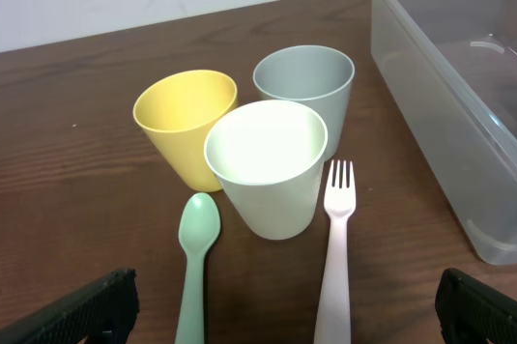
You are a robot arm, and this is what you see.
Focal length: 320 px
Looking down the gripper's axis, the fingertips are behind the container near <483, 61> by 0.318 m.
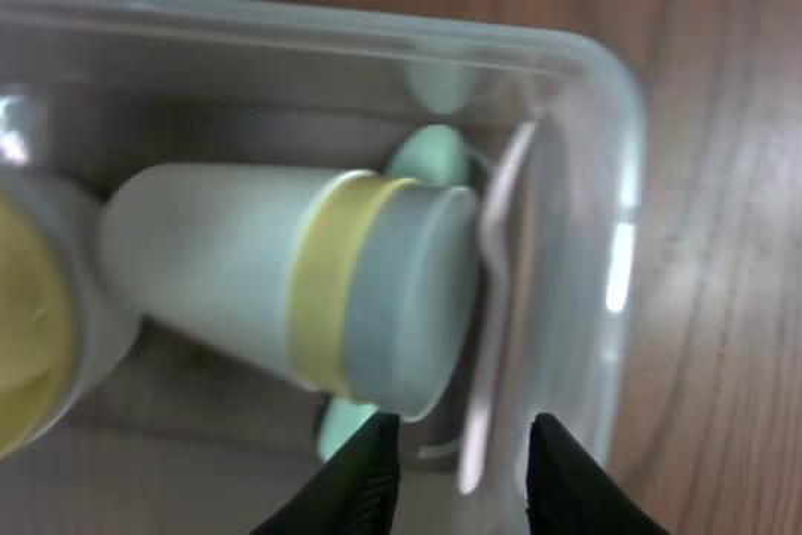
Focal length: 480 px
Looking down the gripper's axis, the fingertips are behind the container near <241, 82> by 0.146 m.
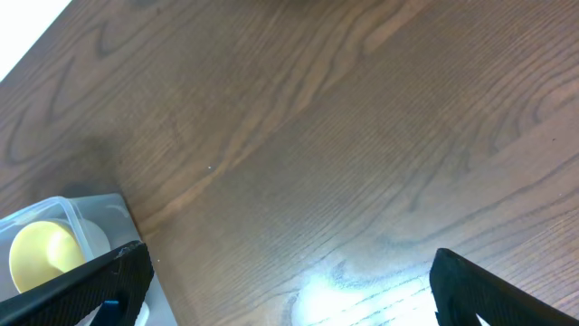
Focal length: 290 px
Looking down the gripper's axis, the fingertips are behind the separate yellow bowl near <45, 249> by 0.232 m.
